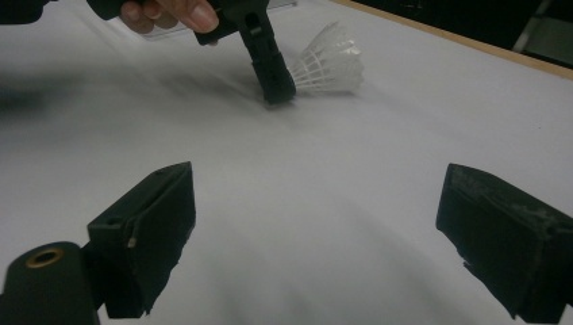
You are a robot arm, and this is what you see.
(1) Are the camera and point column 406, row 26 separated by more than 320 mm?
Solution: Yes.
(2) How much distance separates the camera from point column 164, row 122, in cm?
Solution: ~23 cm.
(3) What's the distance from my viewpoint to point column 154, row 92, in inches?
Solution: ~10 in.
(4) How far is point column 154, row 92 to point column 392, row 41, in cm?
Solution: ~29 cm.
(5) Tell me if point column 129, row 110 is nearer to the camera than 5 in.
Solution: No.
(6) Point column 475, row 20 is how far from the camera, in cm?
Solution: ~164 cm.
